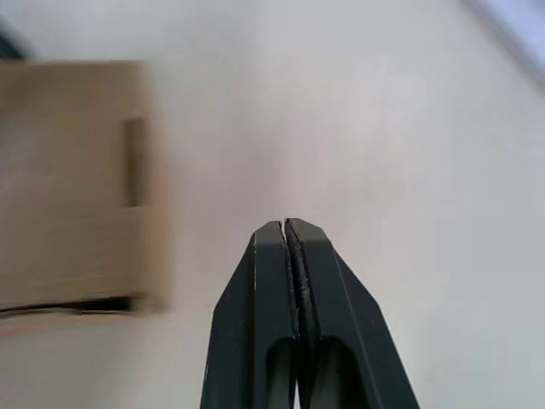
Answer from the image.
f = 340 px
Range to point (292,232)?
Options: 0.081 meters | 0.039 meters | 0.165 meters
0.081 meters
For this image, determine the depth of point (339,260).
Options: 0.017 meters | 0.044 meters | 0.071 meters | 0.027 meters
0.071 meters
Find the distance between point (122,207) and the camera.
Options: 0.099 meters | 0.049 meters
0.099 meters
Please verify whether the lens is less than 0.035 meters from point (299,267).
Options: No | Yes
No
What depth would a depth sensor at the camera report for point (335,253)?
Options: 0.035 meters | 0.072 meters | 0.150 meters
0.072 meters
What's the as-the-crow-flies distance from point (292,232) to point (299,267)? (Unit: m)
0.013 meters
